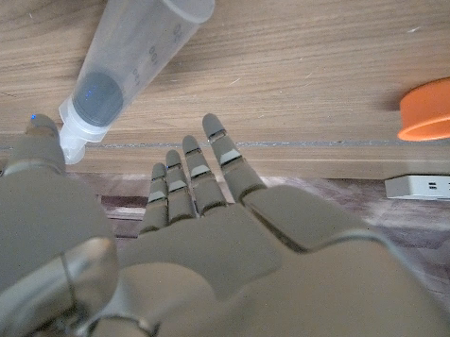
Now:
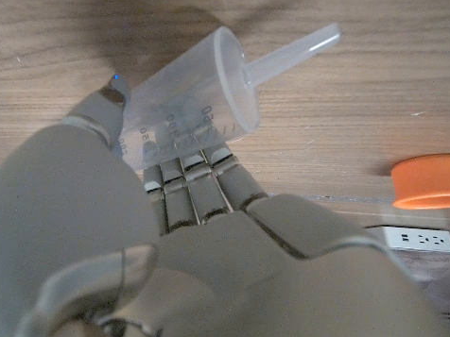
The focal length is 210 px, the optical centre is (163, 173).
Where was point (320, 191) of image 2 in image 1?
[329, 135]
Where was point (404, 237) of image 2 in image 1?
[431, 185]
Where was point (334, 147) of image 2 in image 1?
[333, 80]
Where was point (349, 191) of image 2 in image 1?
[360, 132]
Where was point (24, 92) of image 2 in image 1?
[39, 49]
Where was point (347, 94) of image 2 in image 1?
[334, 16]
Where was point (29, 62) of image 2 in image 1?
[40, 18]
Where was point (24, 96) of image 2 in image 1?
[39, 53]
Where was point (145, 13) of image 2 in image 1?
out of view
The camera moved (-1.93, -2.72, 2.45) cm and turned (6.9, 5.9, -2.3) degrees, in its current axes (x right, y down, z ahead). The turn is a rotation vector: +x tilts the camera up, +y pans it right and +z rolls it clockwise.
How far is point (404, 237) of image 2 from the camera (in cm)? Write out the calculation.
Match in image 1: (431, 185)
Lens distortion: small, but non-square pixels can throw off triangulation
Estimated depth ≈ 48.7 cm
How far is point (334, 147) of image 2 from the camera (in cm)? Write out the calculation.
Match in image 1: (333, 80)
Lens distortion: small, but non-square pixels can throw off triangulation
Estimated depth ≈ 20.0 cm
